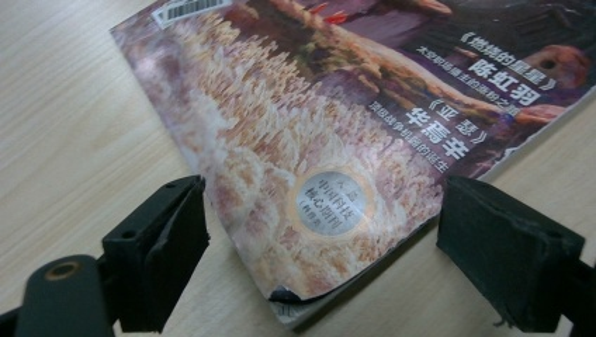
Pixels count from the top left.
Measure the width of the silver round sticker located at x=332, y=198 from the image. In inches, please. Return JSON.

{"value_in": 0.8}

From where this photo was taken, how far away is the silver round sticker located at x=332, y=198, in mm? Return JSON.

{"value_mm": 95}

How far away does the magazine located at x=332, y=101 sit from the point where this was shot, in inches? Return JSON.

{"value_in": 4.4}

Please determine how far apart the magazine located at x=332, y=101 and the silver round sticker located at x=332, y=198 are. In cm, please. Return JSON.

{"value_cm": 3.7}

